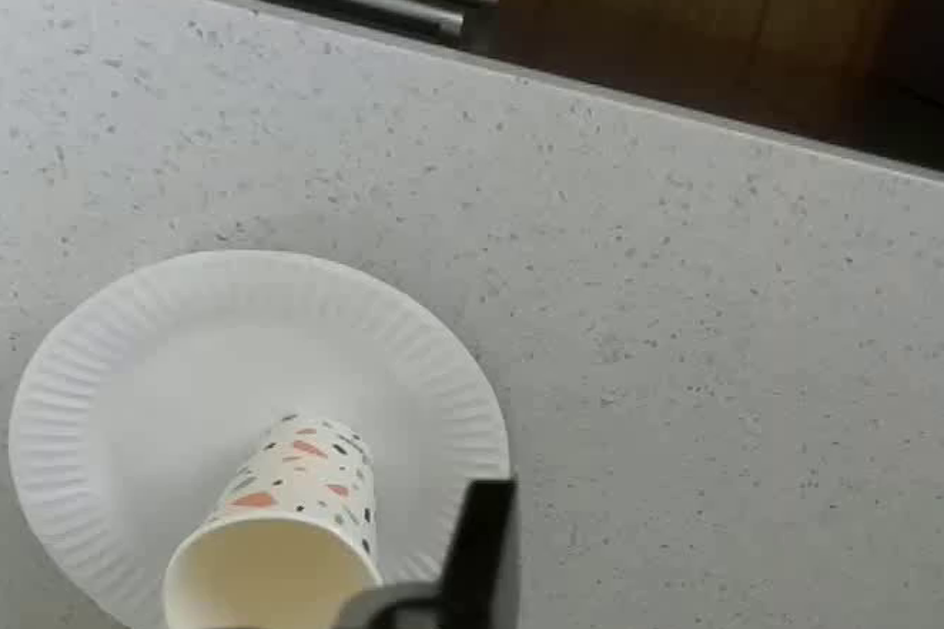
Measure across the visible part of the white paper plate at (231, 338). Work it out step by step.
Real span ≈ 22.4 cm
Edges: (15, 482), (484, 378)
Apparent span = sqrt((484 - 15)^2 + (482 - 378)^2) = 480 px
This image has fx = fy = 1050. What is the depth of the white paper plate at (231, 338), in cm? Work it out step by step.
Distance = focal length * real span / apparent span = 1050 * 22.4 / 480 = 49.0 cm
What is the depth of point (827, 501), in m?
0.55
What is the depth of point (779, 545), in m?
0.55
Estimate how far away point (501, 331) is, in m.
0.49
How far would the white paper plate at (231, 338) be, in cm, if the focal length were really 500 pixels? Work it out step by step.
Distance = focal length * real span / apparent span = 500 * 22.4 / 480 = 23.3 cm
